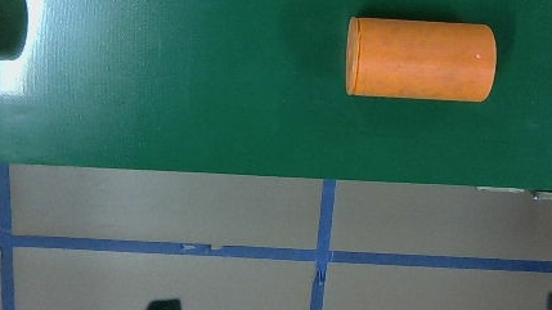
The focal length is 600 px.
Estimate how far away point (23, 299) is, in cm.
47.3
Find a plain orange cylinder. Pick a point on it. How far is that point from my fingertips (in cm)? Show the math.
Where the fingertips would meet: pixel (360, 309), depth ≈ 16.0 cm
Plain orange cylinder: pixel (430, 61), depth ≈ 33.6 cm
Forward = object depth - fingertip depth = 33.6 - 16.0 = 17.6 cm
Right of the fingertips ≈ 5.2 cm
Down from the fingertips ≈ -7.6 cm
Straight-line distance = sqrt(forward^2 + right^2 + down^2) = sqrt(17.6^2 + 5.2^2 + (-7.6)^2) = 19.9 cm
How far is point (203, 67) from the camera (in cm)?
36.6
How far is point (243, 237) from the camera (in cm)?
46.8
